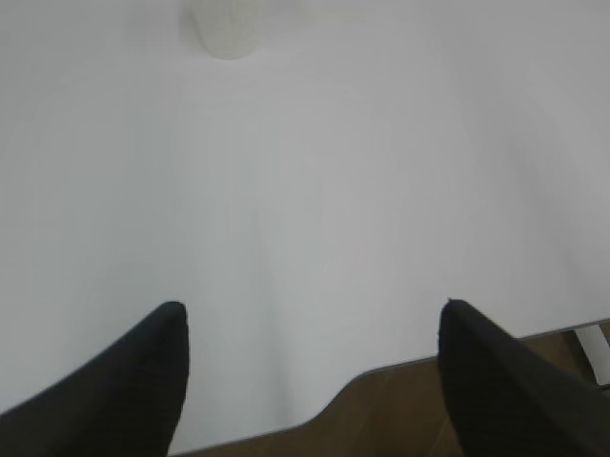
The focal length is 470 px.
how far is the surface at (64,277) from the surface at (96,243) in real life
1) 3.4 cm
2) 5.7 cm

1

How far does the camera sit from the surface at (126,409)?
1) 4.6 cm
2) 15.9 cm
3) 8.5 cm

3

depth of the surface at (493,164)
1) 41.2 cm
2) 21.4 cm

1

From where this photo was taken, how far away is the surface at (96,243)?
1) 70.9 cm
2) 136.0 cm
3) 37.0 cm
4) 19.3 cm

3

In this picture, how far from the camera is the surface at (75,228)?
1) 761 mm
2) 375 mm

2

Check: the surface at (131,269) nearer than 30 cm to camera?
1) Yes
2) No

2

